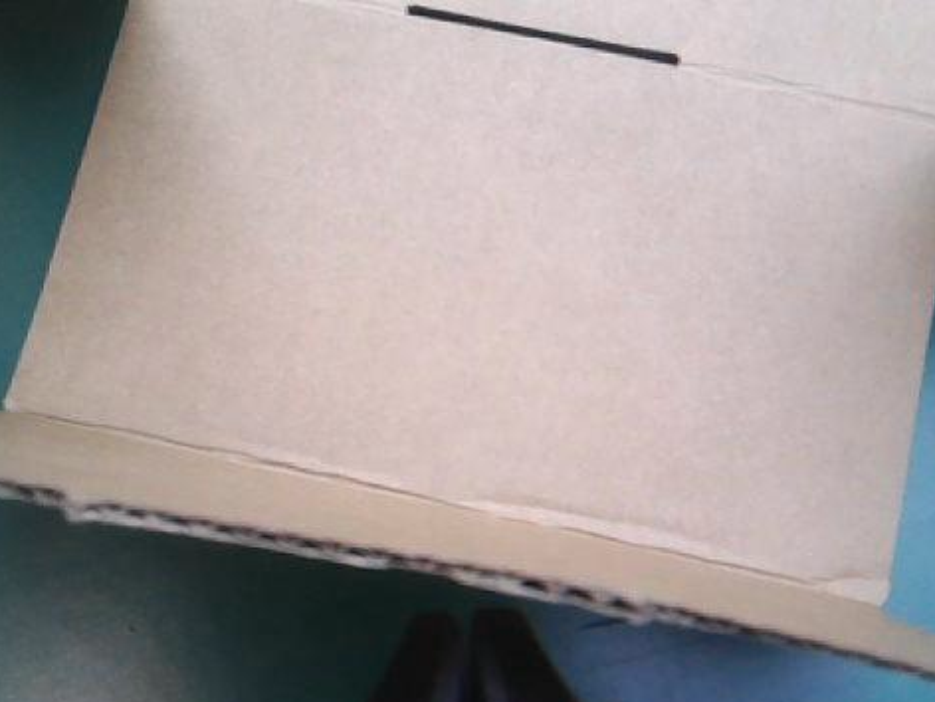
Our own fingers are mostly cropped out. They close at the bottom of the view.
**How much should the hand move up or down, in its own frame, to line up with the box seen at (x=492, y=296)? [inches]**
1.0 in up

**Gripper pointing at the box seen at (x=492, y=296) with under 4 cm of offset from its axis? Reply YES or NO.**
YES

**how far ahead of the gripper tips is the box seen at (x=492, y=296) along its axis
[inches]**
3.8 in

